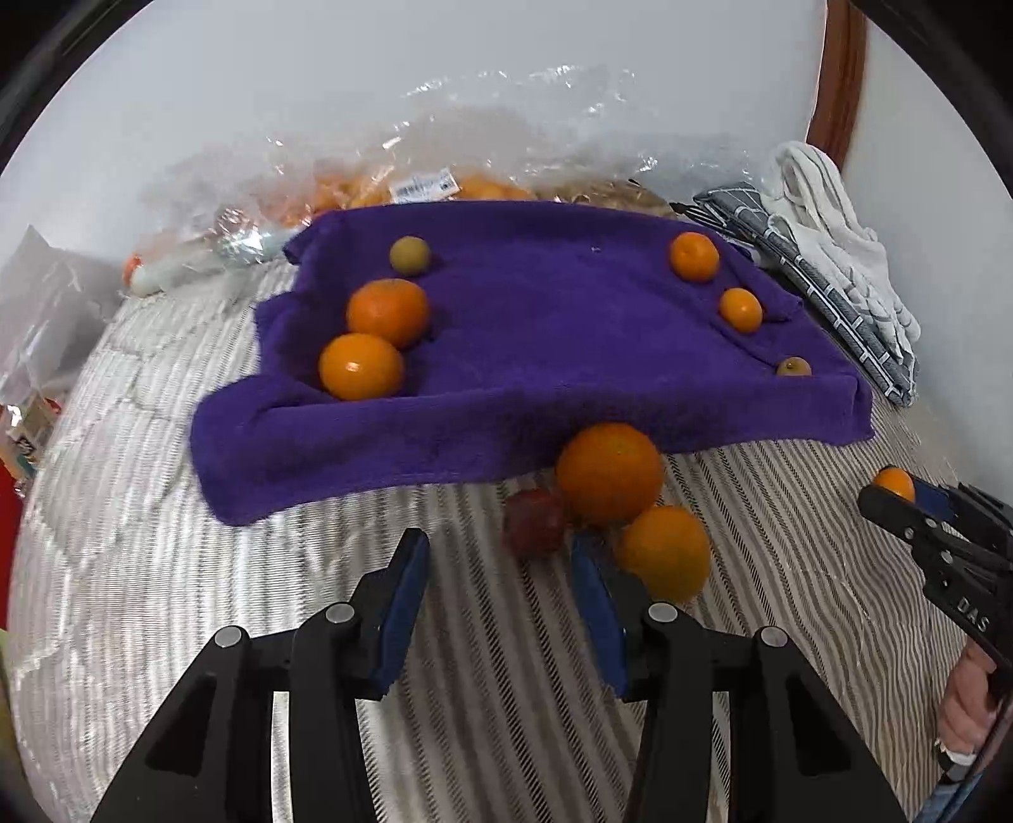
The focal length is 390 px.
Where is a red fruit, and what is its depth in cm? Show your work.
Pixel: (535, 521)
Edge pixels: (521, 490), (544, 556)
Span in the image = sqrt((544 - 521)^2 + (556 - 490)^2) = 70 px
True span ≈ 2.3 cm
Distance from the camera = focal length * true span / span in the image = 390 * 2.3 / 70 = 12.8 cm
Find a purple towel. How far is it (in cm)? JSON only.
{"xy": [539, 355], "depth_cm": 19.3}
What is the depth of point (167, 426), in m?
0.15
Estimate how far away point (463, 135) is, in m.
0.28
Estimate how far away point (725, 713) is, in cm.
9.5
